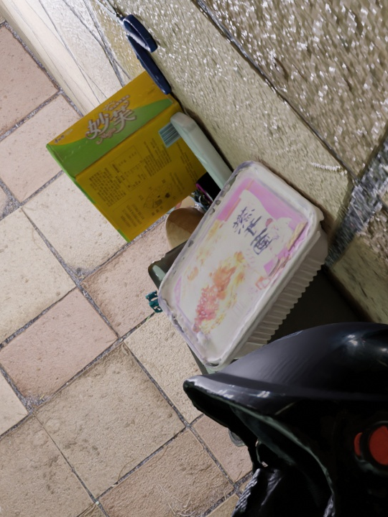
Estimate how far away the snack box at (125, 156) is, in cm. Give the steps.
Opposite edges: (76, 186), (180, 105)
True size ≈ 17.3 cm
Size in pixels = √((180 - 76)² + (186 - 105)²) = 132 px
Focal length ≈ 660 px
Distance from the camera = focal length · true size / size in pixels = 660 · 17.3 / 132 = 86.5 cm
